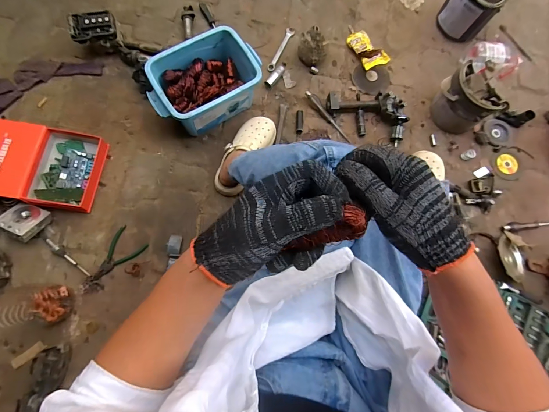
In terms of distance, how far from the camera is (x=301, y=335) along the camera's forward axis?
417 millimetres

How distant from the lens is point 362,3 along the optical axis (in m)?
0.981

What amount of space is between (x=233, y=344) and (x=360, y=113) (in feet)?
2.597

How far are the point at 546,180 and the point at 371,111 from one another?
0.569m

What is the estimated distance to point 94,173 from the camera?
79.7 centimetres

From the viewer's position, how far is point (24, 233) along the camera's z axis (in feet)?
2.403

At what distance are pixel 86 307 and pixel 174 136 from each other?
1.700 ft

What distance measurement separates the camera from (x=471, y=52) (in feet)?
3.036

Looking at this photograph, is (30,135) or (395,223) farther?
(30,135)

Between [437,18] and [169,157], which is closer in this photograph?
[169,157]

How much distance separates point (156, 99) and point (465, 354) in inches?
31.19

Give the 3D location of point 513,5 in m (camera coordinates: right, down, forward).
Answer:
(0.832, -0.698, 1.019)

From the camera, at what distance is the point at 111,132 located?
2.797 feet

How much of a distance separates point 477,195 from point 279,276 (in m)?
0.759

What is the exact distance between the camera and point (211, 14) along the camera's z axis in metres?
0.922

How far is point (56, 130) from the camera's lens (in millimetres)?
822

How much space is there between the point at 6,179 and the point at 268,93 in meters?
0.738

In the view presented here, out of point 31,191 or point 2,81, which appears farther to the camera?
point 2,81

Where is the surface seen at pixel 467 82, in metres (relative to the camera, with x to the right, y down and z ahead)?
(0.516, -0.328, 0.781)

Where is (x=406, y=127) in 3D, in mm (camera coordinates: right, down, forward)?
(415, -246, 917)

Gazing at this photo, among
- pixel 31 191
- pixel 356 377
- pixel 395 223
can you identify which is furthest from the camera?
pixel 31 191

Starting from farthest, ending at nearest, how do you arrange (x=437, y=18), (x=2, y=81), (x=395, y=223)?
1. (x=437, y=18)
2. (x=2, y=81)
3. (x=395, y=223)

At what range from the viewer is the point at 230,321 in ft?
1.164
